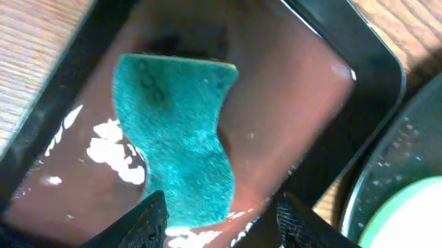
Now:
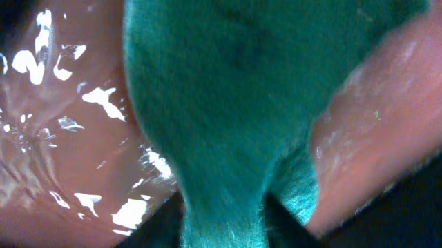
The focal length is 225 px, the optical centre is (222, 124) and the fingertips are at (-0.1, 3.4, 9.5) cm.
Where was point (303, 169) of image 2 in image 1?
[219, 174]
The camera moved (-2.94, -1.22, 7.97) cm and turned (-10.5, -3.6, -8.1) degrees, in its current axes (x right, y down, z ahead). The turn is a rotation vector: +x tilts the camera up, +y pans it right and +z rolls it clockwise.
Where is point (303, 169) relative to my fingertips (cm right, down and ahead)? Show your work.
In image 1: (219, 174)
Lens distortion: small
Without the rotation = (219, 174) rotated by (10.5, 3.6, 8.1) degrees = (229, 132)
Shift in x = 229 − 303 = -74 px
Pixels from centre = 229 − 222 = 7 px
Depth = (focal length × move right − pixels from centre × move ahead) / shift = (225 × (-2.94) − 7 × 7.97) / (-74) = (-661.5 − 55.79) / (-74) = -717.29 / (-74) = 9.7 cm
Right of the camera = (x − centre x) × depth / focal length = (303 − 222) × 9.7 / 225 = 3.5 cm
Down from the camera = (y − centre y) × depth / focal length = (169 − 124) × 9.7 / 225 = 1.9 cm
From the fingertips = (right, down, depth) − fingertips = (3.5, 1.9, 9.7) − (-0.1, 3.4, 9.5) = (3.6, -1.5, 0.2) cm
Between the fingers? maybe
